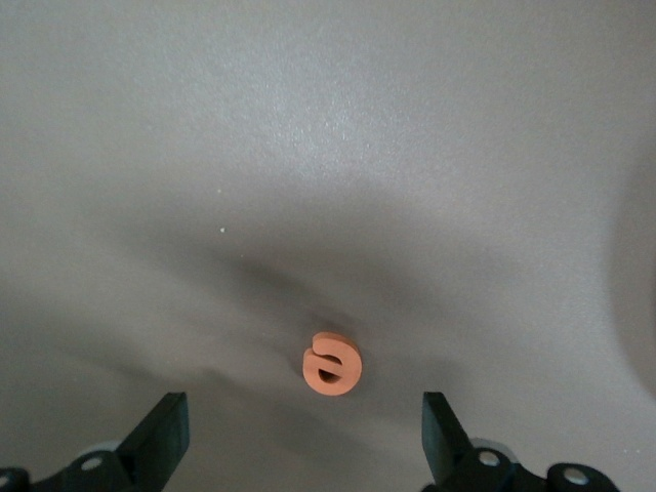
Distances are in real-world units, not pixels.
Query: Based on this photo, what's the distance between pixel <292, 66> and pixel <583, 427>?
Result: 208 mm
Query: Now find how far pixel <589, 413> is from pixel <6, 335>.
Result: 265 mm
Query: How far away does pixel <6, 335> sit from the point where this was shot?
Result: 171 mm
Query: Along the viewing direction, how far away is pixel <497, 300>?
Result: 173 mm
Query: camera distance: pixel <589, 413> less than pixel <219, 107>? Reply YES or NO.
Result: NO
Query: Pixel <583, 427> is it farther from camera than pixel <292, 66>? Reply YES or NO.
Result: YES
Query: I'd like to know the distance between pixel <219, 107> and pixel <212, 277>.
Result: 69 mm
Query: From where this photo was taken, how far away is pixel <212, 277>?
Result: 169 mm
